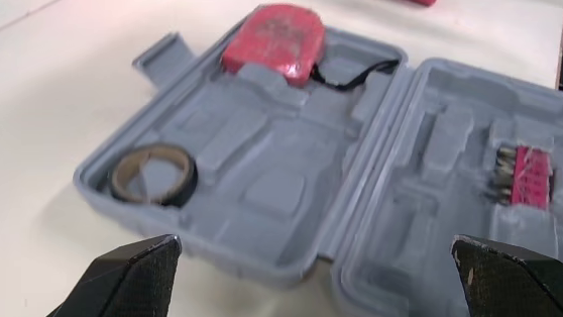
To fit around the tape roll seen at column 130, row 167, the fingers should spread 4 cm.
